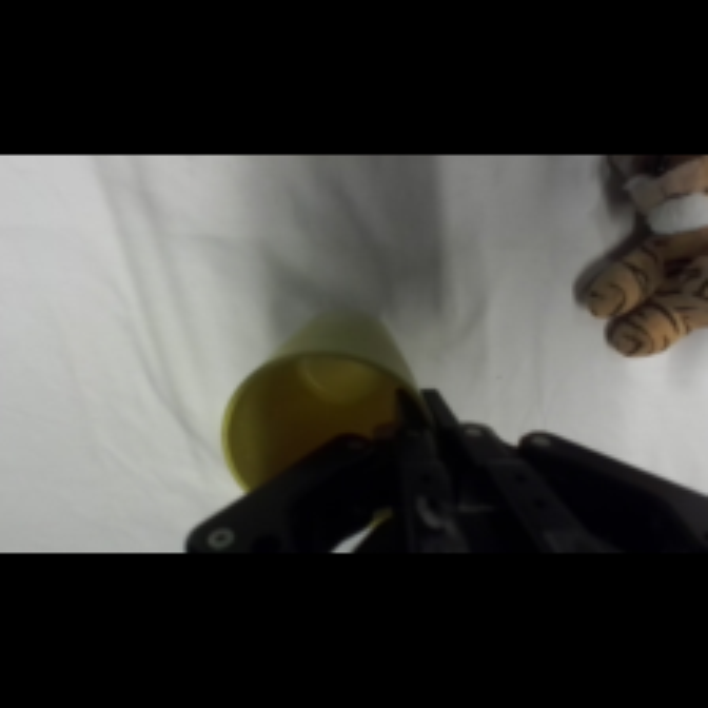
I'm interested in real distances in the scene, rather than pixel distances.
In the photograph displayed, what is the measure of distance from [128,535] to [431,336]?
290 mm

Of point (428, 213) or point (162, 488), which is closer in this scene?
point (428, 213)

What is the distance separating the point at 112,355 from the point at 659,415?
388 millimetres

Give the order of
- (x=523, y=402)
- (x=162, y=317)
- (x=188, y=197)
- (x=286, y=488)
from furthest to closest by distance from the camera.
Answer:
(x=523, y=402) > (x=162, y=317) > (x=188, y=197) > (x=286, y=488)

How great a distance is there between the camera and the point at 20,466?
0.943 ft

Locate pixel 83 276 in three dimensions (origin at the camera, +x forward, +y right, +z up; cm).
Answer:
(24.0, -17.1, 5.2)

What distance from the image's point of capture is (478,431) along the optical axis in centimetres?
11.7

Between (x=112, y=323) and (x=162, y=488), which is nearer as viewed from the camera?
(x=112, y=323)

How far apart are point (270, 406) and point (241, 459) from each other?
33 millimetres

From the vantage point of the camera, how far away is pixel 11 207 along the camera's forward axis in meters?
0.226

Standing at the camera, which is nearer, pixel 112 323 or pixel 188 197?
pixel 188 197

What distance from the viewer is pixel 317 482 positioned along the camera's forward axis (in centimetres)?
9.7

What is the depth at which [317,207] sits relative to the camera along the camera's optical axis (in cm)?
22.8

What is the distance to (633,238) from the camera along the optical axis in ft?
0.770

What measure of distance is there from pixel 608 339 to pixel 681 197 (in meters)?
0.097

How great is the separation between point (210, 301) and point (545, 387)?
0.772 ft

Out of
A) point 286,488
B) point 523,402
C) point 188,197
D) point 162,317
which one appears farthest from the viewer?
point 523,402

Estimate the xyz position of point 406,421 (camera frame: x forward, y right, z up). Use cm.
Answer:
(11.9, 1.6, -2.0)

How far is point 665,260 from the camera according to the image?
0.214 meters

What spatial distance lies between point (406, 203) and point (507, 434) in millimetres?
178

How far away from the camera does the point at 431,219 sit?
231 mm

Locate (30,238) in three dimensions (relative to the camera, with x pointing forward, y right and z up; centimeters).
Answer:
(23.2, -19.8, 7.3)

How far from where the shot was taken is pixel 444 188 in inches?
8.87
